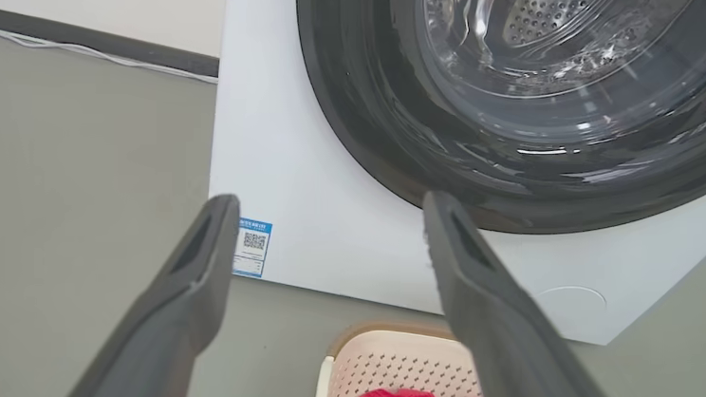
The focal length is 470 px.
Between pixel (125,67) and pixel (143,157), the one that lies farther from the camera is pixel (125,67).
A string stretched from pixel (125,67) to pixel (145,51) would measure 5.7 cm.
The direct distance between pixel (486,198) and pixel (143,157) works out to 57.4 cm.
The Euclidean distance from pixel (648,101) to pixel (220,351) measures 53.9 cm.
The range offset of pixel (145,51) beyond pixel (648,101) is 52.7 cm.
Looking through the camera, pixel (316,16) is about 36.0 cm away.
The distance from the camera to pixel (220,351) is 57.9 cm.
